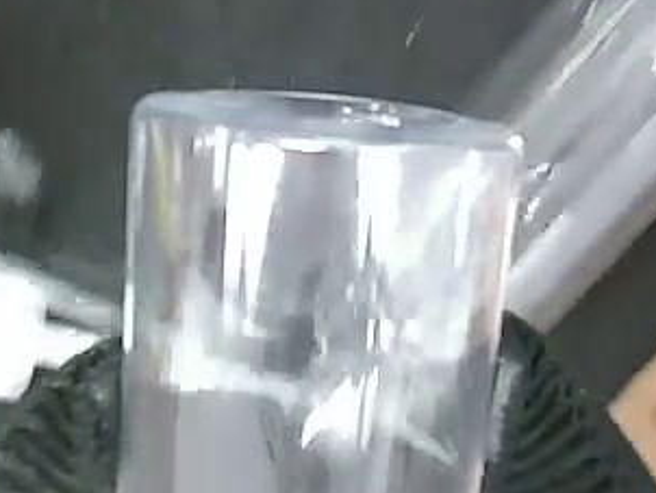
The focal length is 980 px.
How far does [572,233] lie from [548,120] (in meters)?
0.02

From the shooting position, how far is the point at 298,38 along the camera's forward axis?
0.646 feet

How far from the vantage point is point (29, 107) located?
20.3 cm

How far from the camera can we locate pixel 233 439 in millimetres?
105

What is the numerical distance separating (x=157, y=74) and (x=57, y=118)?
0.02 meters

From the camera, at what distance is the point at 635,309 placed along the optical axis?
8.55 inches

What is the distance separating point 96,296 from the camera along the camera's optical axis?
216mm

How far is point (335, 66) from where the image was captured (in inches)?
7.82

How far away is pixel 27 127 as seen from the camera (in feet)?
0.67

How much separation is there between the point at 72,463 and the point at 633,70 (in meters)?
0.12

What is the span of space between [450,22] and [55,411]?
119mm

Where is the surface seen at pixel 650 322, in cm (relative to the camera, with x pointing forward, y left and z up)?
(21.8, -7.1, -1.7)

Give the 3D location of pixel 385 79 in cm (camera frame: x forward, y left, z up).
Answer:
(20.0, -1.2, 3.4)

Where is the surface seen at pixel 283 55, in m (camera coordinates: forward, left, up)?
(0.198, 0.009, 0.039)

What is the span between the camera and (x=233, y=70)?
0.655 ft

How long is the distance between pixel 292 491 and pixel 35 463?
26 mm

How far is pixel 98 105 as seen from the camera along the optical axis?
0.665ft
